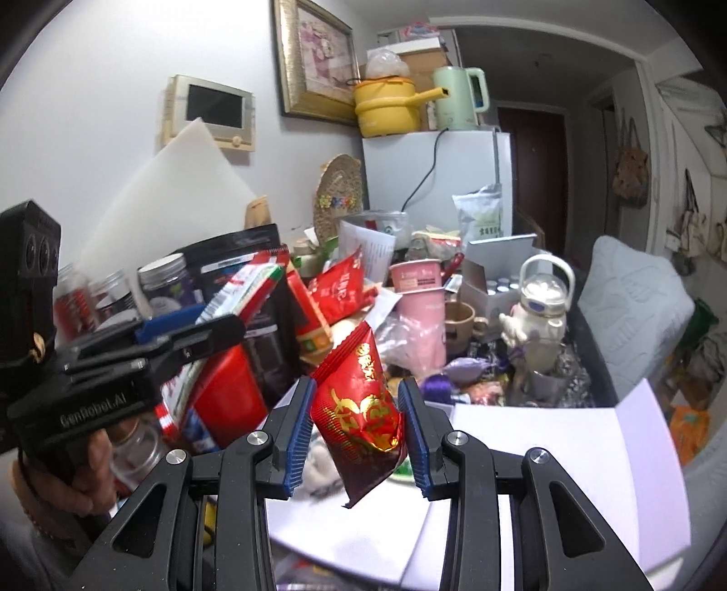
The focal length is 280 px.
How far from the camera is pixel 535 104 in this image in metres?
2.215

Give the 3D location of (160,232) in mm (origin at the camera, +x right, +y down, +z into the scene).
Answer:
(-327, -128, 368)

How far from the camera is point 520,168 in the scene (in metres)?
2.788

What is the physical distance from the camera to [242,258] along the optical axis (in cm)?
34.5

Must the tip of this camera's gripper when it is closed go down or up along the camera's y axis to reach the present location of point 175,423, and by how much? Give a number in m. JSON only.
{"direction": "down", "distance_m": 0.027}

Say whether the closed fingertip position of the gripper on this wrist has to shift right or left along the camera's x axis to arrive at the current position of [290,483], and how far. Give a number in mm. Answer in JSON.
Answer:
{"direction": "left", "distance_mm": 20}

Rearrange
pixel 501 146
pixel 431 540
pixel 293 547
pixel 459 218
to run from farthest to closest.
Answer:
pixel 501 146 > pixel 459 218 > pixel 293 547 > pixel 431 540

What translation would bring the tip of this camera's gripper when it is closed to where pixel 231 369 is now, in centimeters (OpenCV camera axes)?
(-14.7, 3.2, 16.4)

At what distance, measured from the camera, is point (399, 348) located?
34.0 centimetres

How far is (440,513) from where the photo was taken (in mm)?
193

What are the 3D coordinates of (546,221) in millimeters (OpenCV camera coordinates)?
(2453, -1148, 2910)

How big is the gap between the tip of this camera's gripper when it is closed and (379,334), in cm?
25.4

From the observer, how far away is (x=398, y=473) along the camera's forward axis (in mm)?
288

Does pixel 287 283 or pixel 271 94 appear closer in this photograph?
pixel 287 283

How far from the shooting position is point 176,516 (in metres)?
0.043

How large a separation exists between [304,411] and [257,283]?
0.308ft

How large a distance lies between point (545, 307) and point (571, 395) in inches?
5.29

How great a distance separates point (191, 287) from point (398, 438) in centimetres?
29.2

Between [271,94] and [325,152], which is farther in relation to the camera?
[325,152]

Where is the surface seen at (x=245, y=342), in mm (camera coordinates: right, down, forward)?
(-158, 45, 371)

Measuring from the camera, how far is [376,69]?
2.143ft

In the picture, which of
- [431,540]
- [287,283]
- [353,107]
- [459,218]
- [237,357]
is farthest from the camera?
[353,107]

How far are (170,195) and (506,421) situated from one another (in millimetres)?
595

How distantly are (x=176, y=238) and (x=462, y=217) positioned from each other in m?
0.531

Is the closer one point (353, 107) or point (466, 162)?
point (466, 162)

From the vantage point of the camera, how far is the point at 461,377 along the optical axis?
0.358 metres

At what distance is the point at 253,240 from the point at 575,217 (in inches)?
147.73
